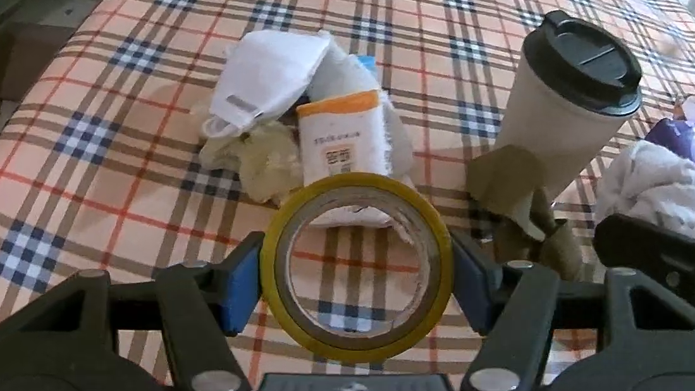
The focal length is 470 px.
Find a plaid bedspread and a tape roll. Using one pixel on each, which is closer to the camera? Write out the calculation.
Plaid bedspread: at (93, 177), depth: about 27.9 cm
Tape roll: at (417, 217), depth: about 13.8 cm
Depths: 13.8 < 27.9
Closer: tape roll
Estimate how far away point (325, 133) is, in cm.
28.0
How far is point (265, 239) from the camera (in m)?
0.13
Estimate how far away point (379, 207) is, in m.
0.14
